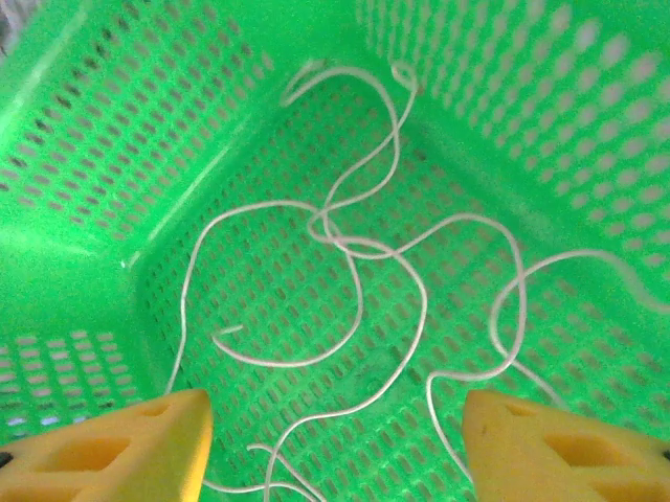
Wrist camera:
How far is the green basket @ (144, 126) from me, looking through this camera? [centimetres] Answer in a sentence.
Answer:
I'd say 20.2 centimeters.
how much sideways and how much vertical for the gripper to target the green basket
[centimetres] Answer in a sentence.
Answer:
You'd go 9.4 centimeters to the left and 4.2 centimeters up.
